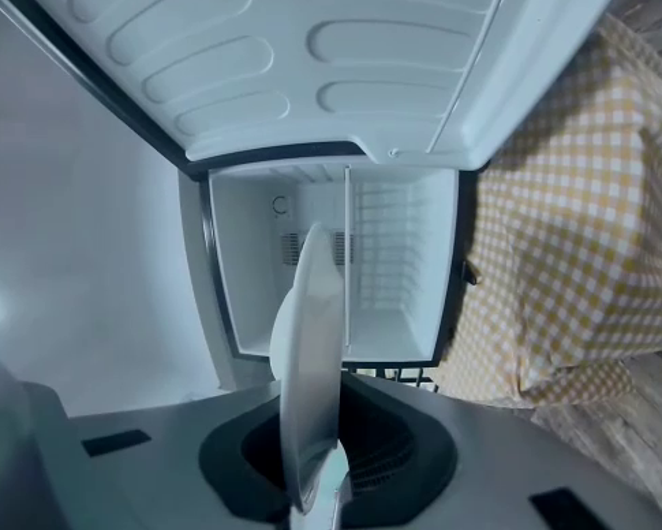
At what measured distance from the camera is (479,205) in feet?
0.983

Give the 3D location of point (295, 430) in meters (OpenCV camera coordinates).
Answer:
(-0.013, 0.063, 0.065)

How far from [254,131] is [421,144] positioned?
0.196m

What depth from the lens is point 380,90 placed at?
17.3 cm

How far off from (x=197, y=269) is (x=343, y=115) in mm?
1648

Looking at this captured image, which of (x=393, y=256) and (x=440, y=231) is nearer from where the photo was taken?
(x=440, y=231)

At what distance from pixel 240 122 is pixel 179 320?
6.245 feet

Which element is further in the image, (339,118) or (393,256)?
(393,256)

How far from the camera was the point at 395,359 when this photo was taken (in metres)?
0.394

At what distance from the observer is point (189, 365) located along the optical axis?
1671 millimetres

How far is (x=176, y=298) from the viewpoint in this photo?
1.473m

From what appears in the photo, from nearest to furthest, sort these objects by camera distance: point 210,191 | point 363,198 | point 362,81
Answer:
point 362,81 < point 210,191 < point 363,198

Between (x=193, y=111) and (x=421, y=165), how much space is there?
0.878ft

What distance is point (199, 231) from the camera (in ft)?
4.798

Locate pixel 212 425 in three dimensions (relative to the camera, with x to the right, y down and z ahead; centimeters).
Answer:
(-3.7, 5.0, 4.9)

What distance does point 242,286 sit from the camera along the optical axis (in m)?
0.432

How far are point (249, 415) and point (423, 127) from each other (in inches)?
11.23

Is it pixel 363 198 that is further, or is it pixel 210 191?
pixel 363 198

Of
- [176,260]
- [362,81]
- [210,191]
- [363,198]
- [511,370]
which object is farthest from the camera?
[176,260]

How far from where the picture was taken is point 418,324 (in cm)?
45.0

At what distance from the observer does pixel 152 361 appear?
1.733 m

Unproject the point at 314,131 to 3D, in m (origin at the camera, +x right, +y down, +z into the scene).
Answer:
(-0.019, -0.159, 0.223)

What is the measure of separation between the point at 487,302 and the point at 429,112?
10.99 inches
